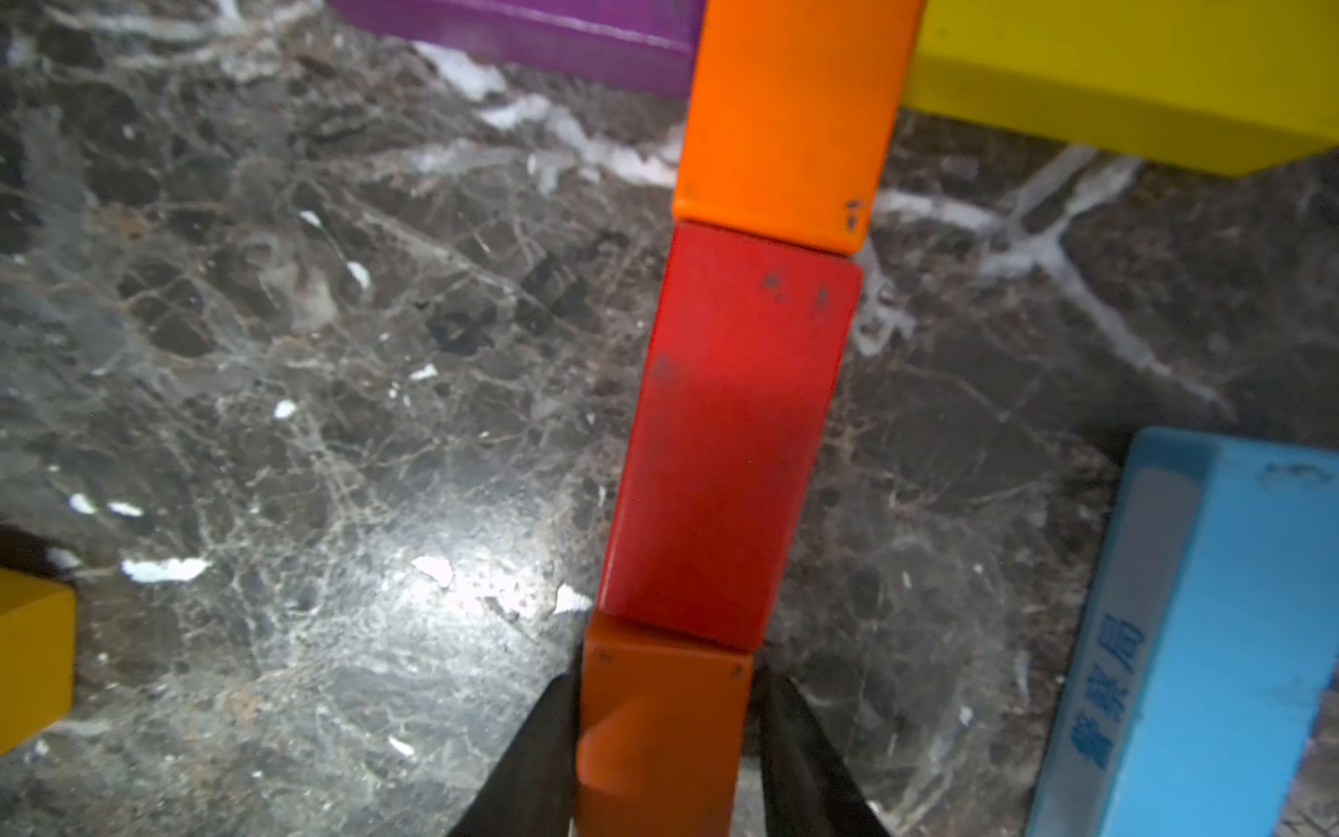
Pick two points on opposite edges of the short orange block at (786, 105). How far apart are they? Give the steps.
True span ≈ 2.8 cm
Edges: (692, 86), (891, 128)
Span in pixels = sqrt((891 - 692)^2 + (128 - 86)^2) = 203 px
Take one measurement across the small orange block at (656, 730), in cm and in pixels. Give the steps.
True span ≈ 2.9 cm
Edges: (581, 723), (741, 739)
Span in pixels = sqrt((741 - 581)^2 + (739 - 723)^2) = 161 px
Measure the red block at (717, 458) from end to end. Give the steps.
True span ≈ 6.0 cm
Edges: (675, 630), (772, 241)
Span in pixels = sqrt((772 - 675)^2 + (630 - 241)^2) = 401 px
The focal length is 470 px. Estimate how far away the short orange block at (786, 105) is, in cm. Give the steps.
Distance = focal length * true span / span in pixels = 470 * 2.8 / 203 = 6.5 cm
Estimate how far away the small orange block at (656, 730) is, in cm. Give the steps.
Distance = focal length * true span / span in pixels = 470 * 2.9 / 161 = 8.5 cm
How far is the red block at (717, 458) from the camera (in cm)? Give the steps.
Distance = focal length * true span / span in pixels = 470 * 6.0 / 401 = 7.0 cm
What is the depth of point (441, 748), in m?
0.10
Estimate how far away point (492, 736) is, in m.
0.10
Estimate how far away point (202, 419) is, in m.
0.09
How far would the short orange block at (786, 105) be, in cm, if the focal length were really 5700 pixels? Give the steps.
Distance = focal length * true span / span in pixels = 5700 * 2.8 / 203 = 78.6 cm
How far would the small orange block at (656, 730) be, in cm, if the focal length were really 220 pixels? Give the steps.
Distance = focal length * true span / span in pixels = 220 * 2.9 / 161 = 4.0 cm
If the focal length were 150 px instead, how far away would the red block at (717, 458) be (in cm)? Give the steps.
Distance = focal length * true span / span in pixels = 150 * 6.0 / 401 = 2.2 cm
